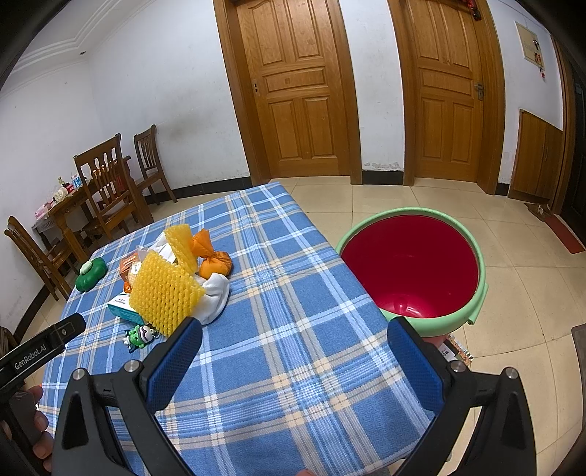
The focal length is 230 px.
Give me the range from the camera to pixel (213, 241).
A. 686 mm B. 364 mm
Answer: B.
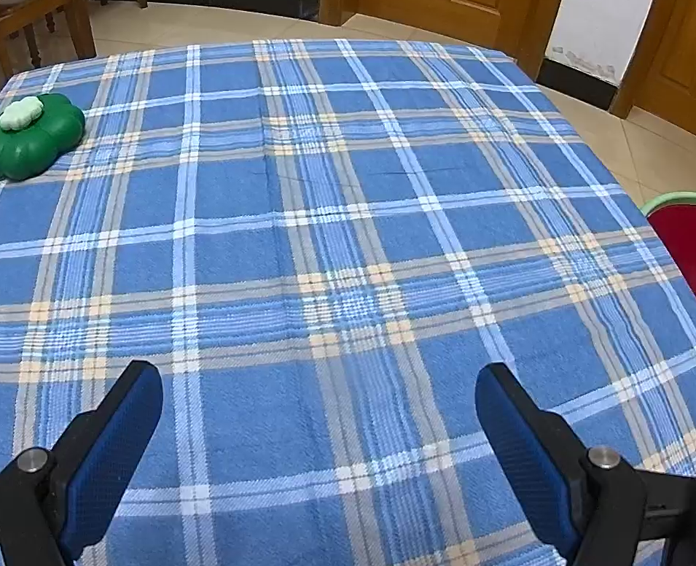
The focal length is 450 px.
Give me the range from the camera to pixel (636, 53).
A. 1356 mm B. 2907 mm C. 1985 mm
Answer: A.
